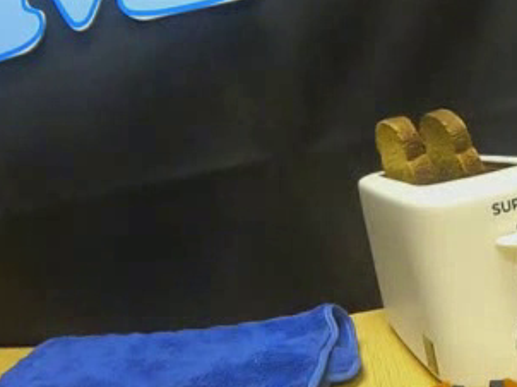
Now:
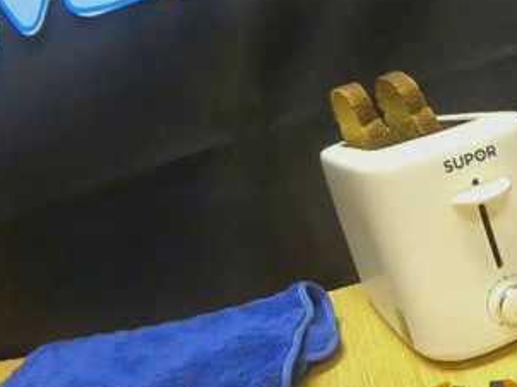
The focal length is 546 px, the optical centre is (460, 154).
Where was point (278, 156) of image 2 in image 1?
[314, 178]
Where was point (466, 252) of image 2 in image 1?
[503, 291]
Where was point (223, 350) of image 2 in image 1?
[247, 363]
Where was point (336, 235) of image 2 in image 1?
[365, 261]
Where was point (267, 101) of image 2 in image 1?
[309, 123]
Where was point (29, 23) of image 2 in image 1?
[80, 18]
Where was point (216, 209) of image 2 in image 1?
[246, 224]
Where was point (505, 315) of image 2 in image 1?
out of view
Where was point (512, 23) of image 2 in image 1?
out of view
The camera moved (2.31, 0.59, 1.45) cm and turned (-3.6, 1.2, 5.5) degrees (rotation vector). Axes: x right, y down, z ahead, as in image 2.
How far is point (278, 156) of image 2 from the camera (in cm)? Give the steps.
Same point in image 1: (314, 178)
Lens distortion: too large to triangulate
Estimated depth ≈ 53.3 cm
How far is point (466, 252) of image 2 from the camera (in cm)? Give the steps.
Same point in image 1: (503, 291)
Lens distortion: too large to triangulate
Estimated depth ≈ 31.6 cm
